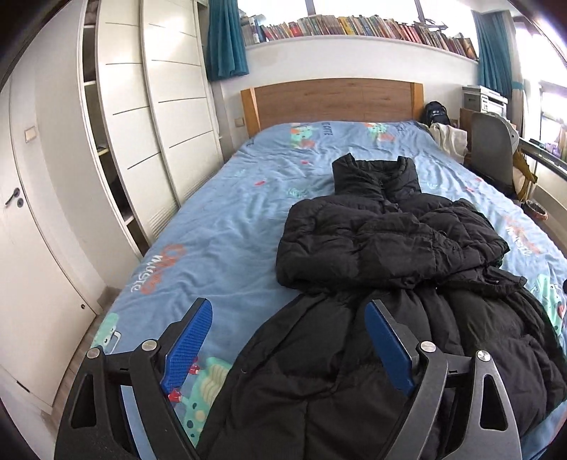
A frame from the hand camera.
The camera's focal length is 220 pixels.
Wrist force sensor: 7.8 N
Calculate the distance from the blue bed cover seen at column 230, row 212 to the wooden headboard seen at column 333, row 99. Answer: 143.2 cm.
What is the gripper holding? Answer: The gripper isn't holding anything.
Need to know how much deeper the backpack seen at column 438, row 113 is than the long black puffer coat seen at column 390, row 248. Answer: 93.4 cm.
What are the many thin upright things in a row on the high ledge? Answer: They look like a row of books.
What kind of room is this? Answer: It is a bedroom.
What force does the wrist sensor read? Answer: The wrist sensor reads 7.8 N.
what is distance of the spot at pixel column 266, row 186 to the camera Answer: 81.8 cm.
